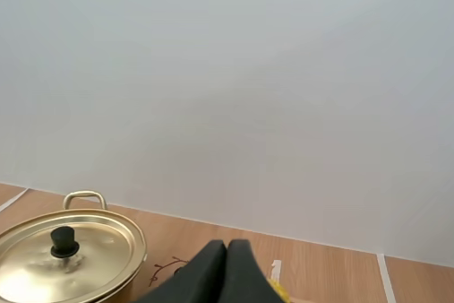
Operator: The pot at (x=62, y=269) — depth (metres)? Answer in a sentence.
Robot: The depth of the pot at (x=62, y=269) is 0.358 metres.
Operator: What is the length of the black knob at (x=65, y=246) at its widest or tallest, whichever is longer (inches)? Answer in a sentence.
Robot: Based on the photo, the length of the black knob at (x=65, y=246) is estimated at 1.3 inches.
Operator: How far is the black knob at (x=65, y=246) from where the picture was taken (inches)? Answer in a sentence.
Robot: The black knob at (x=65, y=246) sits 14.6 inches from the camera.
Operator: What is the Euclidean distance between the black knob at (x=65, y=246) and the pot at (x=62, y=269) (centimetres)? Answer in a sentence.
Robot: distance from the black knob at (x=65, y=246) to the pot at (x=62, y=269) is roughly 2.4 centimetres
